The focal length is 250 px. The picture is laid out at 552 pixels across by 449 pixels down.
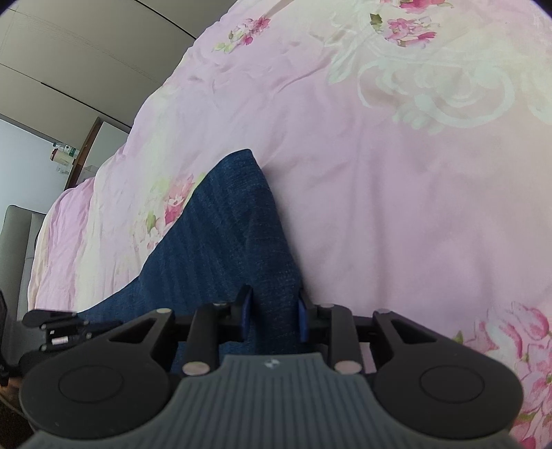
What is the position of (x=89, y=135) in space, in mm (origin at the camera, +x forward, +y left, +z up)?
(1322, 1215, 654)

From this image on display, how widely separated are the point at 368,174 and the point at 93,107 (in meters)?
2.049

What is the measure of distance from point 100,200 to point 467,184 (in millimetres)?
846

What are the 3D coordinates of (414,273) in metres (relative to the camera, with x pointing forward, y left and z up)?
(0.121, -0.076, -0.021)

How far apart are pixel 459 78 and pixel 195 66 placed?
0.510 meters

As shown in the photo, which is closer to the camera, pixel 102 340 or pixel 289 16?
pixel 102 340

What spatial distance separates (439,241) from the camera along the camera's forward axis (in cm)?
11.6

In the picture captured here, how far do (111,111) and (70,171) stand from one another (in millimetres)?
599

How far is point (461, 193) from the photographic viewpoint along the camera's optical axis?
0.113m

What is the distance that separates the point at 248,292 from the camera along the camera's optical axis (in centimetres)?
13.2

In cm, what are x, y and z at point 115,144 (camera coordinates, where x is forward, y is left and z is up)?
(147.2, 107.2, 61.5)

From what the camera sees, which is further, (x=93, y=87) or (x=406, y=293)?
(x=93, y=87)

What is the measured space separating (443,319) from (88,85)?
2.084 meters

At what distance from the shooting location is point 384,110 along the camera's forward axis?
161 mm

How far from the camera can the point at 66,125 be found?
4.588 feet

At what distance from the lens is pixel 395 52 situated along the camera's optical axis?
0.164m

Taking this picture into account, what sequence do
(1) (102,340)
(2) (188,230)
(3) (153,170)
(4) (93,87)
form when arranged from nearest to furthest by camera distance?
(1) (102,340), (2) (188,230), (3) (153,170), (4) (93,87)

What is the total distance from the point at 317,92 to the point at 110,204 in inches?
22.48

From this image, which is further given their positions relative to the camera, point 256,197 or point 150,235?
point 150,235

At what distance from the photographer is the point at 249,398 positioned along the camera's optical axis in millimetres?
47

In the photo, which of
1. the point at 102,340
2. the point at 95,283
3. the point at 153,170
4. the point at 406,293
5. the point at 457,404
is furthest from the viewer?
the point at 95,283

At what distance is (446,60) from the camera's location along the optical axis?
0.128m

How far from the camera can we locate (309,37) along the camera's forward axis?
250 mm
